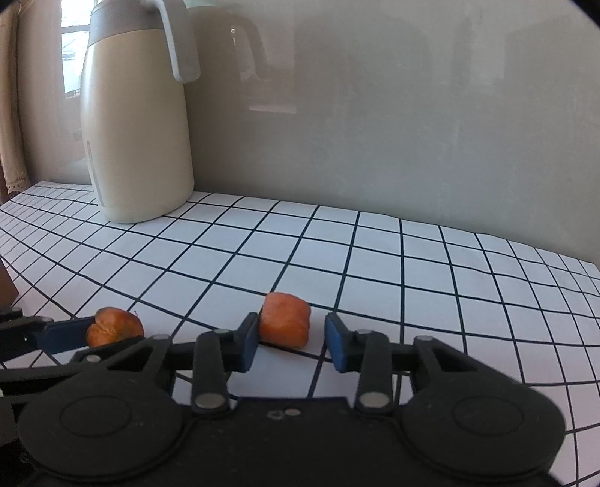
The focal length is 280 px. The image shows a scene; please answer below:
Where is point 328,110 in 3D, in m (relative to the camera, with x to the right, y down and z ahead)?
(0.036, -0.158, 0.271)

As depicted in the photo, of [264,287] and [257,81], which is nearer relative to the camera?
[264,287]

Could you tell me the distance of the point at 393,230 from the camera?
27.6 centimetres

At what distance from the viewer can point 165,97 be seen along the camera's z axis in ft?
0.775

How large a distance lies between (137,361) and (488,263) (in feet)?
0.955

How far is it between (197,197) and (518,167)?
396 mm

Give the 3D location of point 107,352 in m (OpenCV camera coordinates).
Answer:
(-0.064, 0.033, 0.076)

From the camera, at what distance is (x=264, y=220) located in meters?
0.290

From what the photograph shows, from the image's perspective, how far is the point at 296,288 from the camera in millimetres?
208

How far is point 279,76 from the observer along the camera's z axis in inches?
10.33

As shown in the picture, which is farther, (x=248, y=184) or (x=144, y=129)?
(x=248, y=184)

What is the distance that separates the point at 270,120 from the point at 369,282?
0.698 feet

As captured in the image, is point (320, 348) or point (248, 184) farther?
point (248, 184)

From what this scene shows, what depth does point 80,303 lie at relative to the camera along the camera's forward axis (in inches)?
7.20

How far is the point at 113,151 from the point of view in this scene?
0.233m

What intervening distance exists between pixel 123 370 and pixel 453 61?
0.342 m

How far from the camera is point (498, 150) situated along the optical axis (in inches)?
9.09
